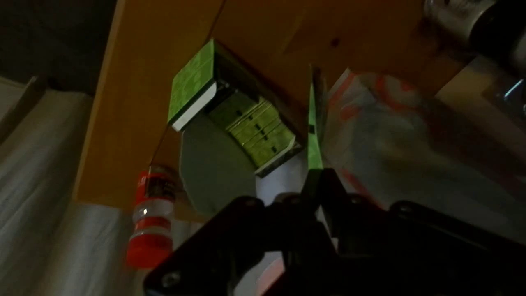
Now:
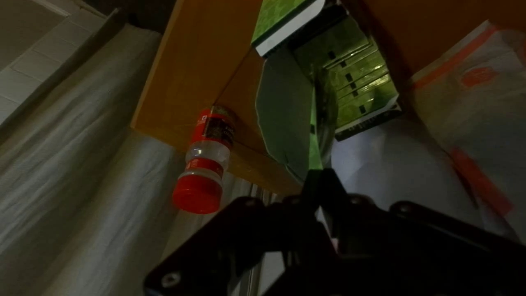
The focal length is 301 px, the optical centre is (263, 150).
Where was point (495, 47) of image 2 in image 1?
[356, 88]
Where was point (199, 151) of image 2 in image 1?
[145, 211]
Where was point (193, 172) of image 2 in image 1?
[142, 232]
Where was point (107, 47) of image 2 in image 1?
[30, 117]
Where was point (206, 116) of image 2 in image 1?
[145, 177]
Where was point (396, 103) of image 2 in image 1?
[295, 142]
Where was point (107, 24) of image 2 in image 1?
[26, 94]
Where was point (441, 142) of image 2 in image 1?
[334, 165]
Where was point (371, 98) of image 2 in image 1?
[278, 140]
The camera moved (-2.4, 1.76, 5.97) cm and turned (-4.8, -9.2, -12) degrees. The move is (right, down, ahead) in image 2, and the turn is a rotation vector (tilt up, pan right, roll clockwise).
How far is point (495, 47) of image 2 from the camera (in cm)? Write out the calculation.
Match in image 1: (356, 88)
Lens distortion: small
Corrected for the turn = (356, 88) rotated by (4.8, 9.2, 12) degrees = (429, 84)
Disparity in x = 429 - 495 = -66 px
Pixels from centre = 429 - 263 = 166 px
Depth = (focal length × move right - pixels from centre × move ahead) / disparity = (301 × (-2.4) - 166 × 5.97) / (-66) = (-722.4 - 991.02) / (-66) = -1713.42 / (-66) = 26.0 cm
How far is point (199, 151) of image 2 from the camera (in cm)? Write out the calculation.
Match in image 1: (145, 211)
Lens distortion: small
Corrected for the turn = (145, 211) rotated by (4.8, 9.2, 12) degrees = (192, 164)
Disparity in y = 164 - 151 = 13 px
Pixels from centre = 164 - 150 = 14 px
Depth = (focal length × move down - pixels from centre × move ahead) / disparity = (301 × 1.76 - 14 × 5.97) / 13 = (529.76 - 83.58) / 13 = 446.18 / 13 = 34.3 cm
